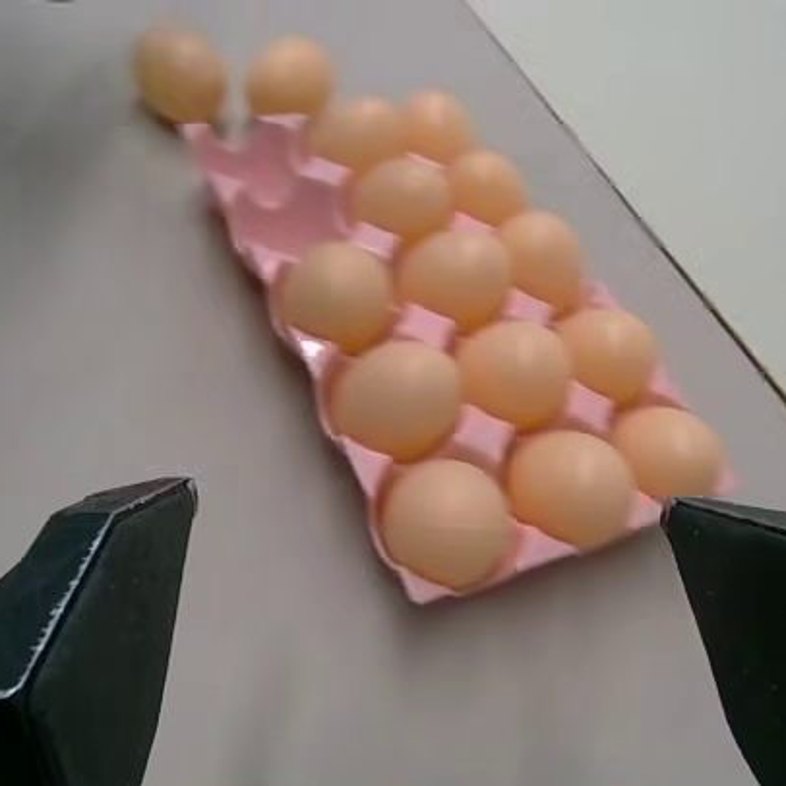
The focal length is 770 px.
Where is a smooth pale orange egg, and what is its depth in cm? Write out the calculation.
Location: (459, 275)
Edges: (410, 250), (506, 297)
Span in the image = sqrt((506 - 410)**2 + (297 - 250)**2) = 107 px
Physical span ~ 4.0 cm
Distance from the camera = focal length * physical span / span in the image = 770 * 4.0 / 107 = 28.8 cm
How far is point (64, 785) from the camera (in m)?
0.061
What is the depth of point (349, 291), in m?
0.254
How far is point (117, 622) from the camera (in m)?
0.073
